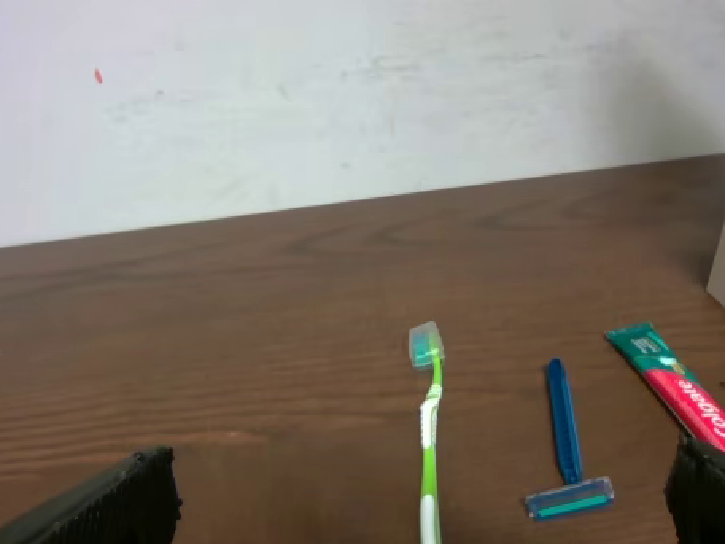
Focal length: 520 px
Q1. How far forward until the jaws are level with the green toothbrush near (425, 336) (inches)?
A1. Only counting the approach direction, the green toothbrush near (425, 336) is forward of the fingertip plane by 9.8 inches.

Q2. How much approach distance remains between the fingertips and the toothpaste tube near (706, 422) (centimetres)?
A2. The toothpaste tube near (706, 422) lies ahead of the gripper tips, along the gripper axis, by 14.8 centimetres.

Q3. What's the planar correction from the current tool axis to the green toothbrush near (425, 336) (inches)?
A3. In the gripper frame, pointing the fingers straight at the green toothbrush near (425, 336) calls for a shift of 0.4 inches to the right and 4.9 inches down.

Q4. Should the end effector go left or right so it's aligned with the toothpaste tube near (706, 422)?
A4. With respect to the fingers, the toothpaste tube near (706, 422) is located on the right.

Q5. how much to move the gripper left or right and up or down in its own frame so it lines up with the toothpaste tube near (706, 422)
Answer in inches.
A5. In the tool frame, pointing the fingers straight at the toothpaste tube near (706, 422) calls for a shift of 6.3 inches to the right and 4.6 inches down.

